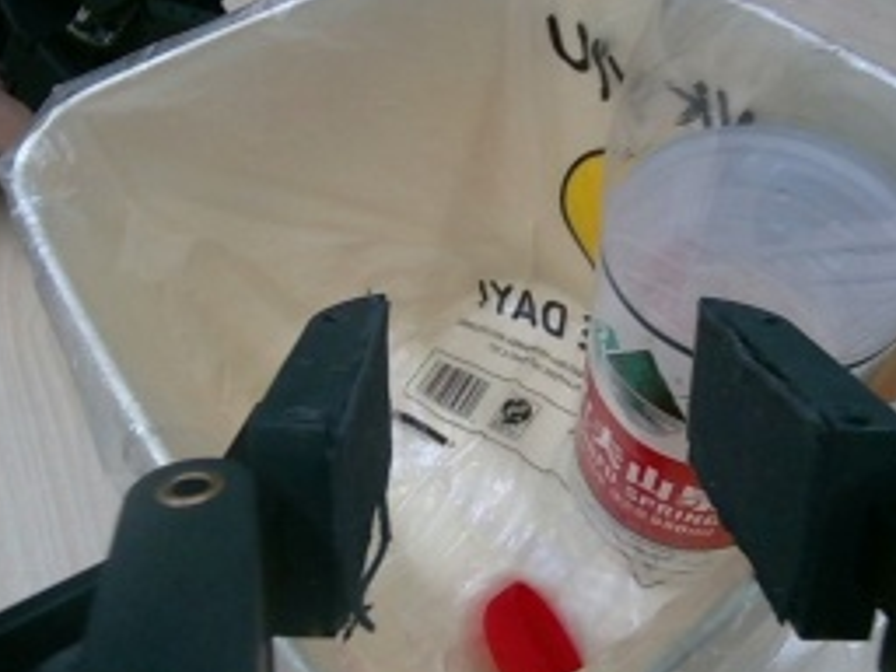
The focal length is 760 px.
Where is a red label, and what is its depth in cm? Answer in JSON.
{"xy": [642, 484], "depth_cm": 18.0}
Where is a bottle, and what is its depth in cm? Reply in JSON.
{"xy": [838, 68], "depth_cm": 10.0}
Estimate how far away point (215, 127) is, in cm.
18.3
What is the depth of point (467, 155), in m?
0.25
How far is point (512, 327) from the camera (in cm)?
29.0
